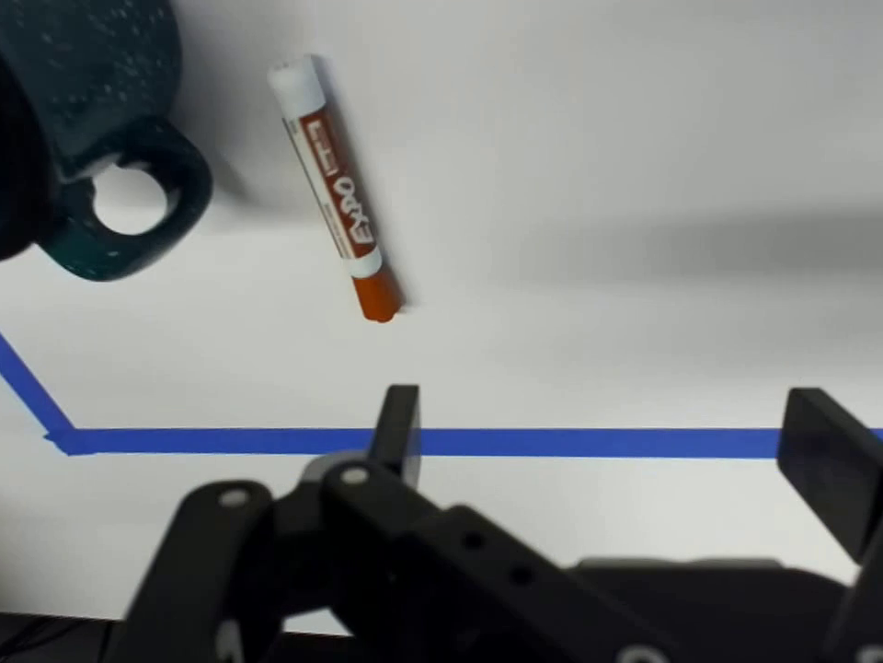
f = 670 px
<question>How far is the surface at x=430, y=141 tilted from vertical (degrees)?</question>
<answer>Around 90°</answer>
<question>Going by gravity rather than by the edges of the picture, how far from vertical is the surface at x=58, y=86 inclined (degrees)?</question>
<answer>Around 1°</answer>
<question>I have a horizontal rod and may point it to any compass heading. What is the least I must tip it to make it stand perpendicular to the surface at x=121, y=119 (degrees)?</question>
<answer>Around 2°</answer>
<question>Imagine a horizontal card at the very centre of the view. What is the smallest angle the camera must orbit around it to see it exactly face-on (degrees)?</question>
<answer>Around 42°</answer>
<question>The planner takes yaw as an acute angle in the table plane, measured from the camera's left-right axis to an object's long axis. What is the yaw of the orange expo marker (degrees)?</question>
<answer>Around 73°</answer>
